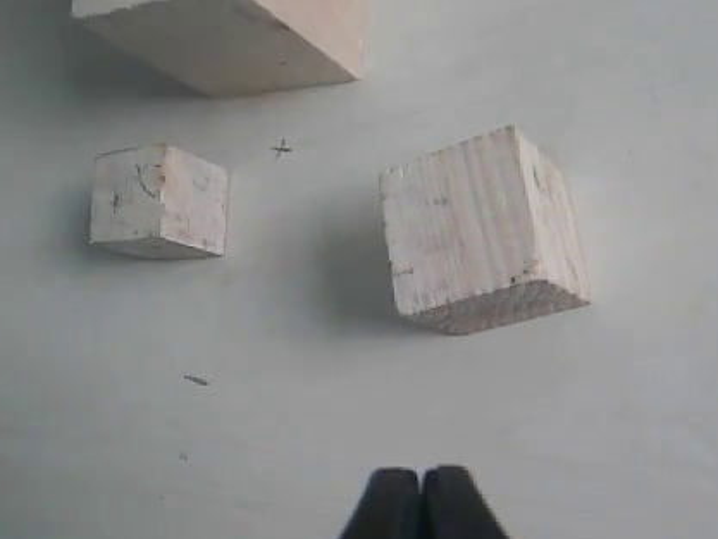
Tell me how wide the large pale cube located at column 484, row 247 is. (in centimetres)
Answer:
6cm
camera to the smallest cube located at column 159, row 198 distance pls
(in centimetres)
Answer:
34cm
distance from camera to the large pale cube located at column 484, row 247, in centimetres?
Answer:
26cm
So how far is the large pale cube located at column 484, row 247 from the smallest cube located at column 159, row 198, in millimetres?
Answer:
152mm
